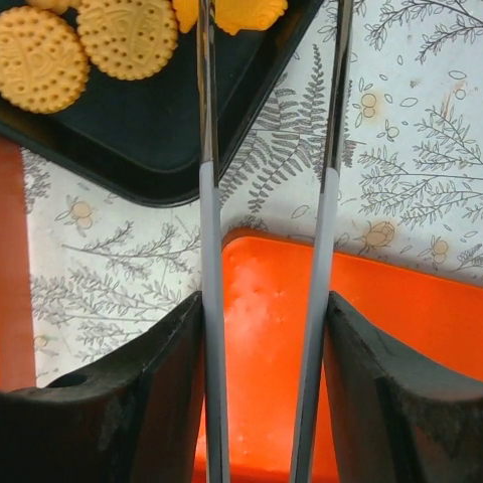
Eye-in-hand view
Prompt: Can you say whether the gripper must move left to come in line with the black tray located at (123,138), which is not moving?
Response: yes

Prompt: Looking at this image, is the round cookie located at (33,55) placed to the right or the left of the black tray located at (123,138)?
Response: left

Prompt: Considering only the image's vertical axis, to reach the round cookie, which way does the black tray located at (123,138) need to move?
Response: up

